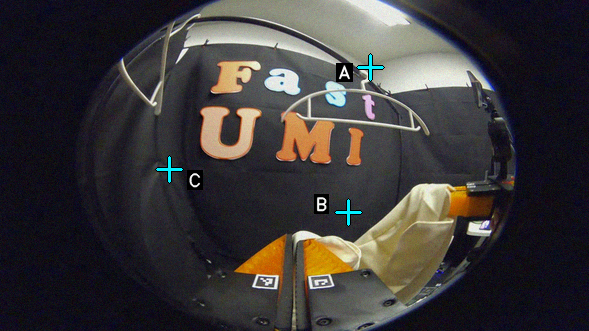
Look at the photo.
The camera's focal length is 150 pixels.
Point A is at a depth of 188.9 centimeters.
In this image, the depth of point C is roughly 57.2 centimeters.
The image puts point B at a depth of 87.2 centimeters.
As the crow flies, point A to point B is 290.1 centimeters.
